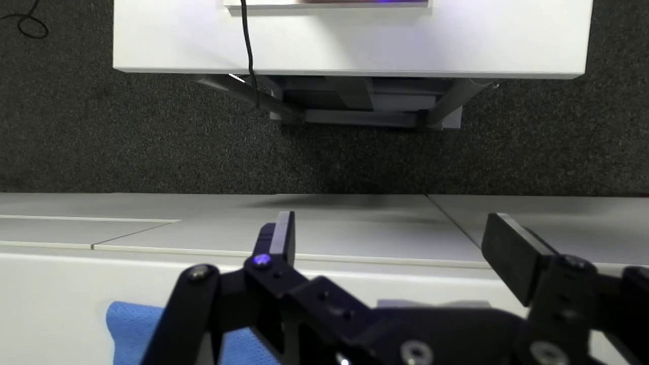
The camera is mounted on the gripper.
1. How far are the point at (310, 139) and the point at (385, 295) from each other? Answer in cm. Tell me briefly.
The point at (385, 295) lies at a distance from the point at (310, 139) of about 85.8 centimeters.
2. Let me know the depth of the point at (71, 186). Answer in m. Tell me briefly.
From the viewpoint of this photo, the point at (71, 186) is 1.291 meters away.
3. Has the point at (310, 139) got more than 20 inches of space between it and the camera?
Yes.
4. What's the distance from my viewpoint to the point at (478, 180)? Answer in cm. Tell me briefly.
The depth of the point at (478, 180) is 104.7 centimeters.
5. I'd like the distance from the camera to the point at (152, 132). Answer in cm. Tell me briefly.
In camera coordinates, the point at (152, 132) has a depth of 121.9 centimeters.
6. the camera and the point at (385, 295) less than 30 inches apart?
Yes.
